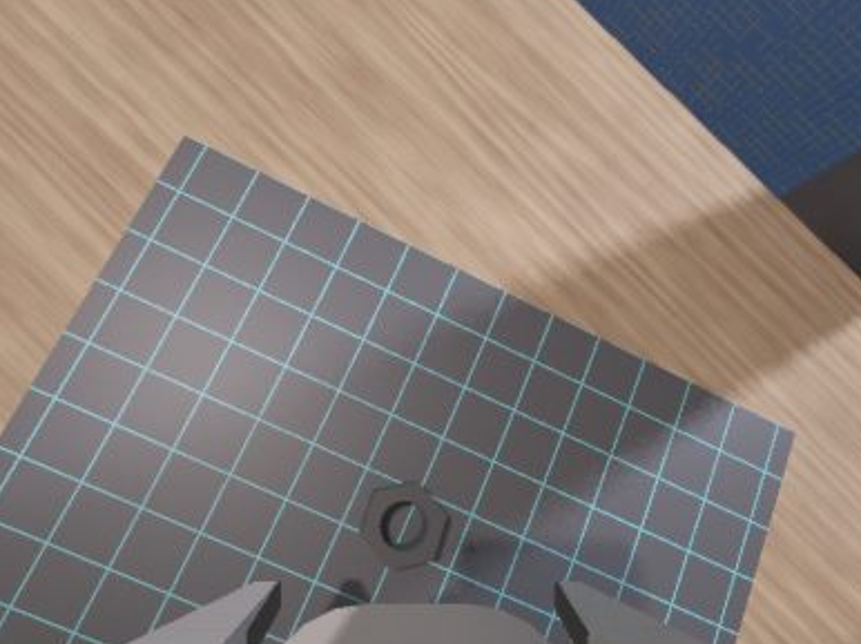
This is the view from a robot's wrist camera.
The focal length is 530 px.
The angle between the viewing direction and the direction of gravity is 17 deg.
